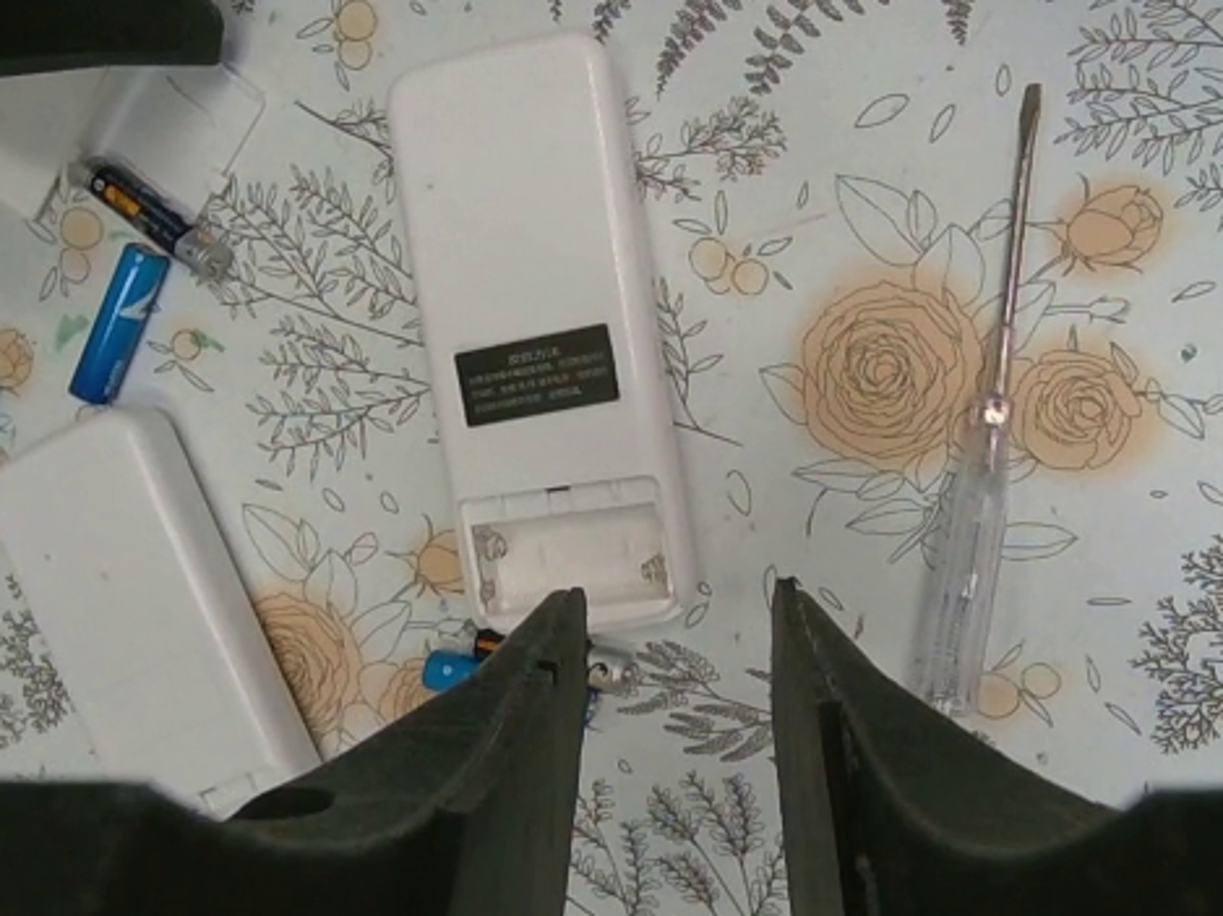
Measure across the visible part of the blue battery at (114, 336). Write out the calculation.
Physical span: about 4.4 cm
Edge pixels: (88, 403), (150, 248)
Apparent span = sqrt((150 - 88)^2 + (403 - 248)^2) = 167 px
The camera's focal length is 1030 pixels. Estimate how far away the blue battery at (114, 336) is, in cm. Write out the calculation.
Distance from the camera = focal length * physical span / apparent span = 1030 * 4.4 / 167 = 27.1 cm
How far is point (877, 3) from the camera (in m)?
0.222
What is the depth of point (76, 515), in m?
0.258
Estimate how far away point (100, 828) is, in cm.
3.3
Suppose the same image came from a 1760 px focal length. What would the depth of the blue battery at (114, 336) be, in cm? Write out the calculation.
Distance from the camera = focal length * physical span / apparent span = 1760 * 4.4 / 167 = 46.4 cm
